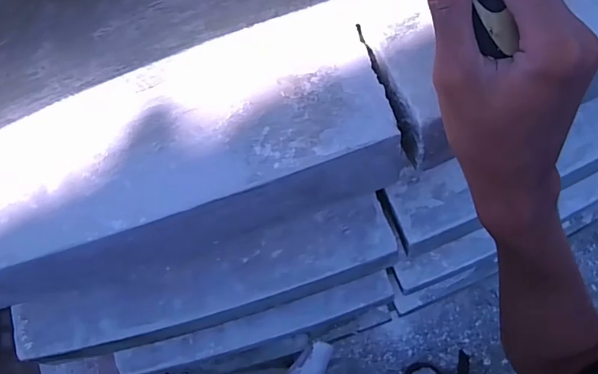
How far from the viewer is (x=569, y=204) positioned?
28.84 inches

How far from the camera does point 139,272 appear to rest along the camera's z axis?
54.3cm

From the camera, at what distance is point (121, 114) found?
294 millimetres

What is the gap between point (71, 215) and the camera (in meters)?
0.27

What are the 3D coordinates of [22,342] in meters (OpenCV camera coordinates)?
(-0.372, 0.222, 0.531)

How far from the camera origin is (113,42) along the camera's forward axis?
9.97 inches

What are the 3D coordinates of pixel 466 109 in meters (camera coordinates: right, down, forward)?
(0.073, -0.033, 0.195)

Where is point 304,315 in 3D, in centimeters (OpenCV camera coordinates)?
(0.6, 21.3, 75.9)

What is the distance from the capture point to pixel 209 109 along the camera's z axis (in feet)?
0.94

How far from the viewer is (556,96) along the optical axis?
172 mm

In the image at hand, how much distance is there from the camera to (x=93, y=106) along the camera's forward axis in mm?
302

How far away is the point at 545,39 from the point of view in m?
0.16
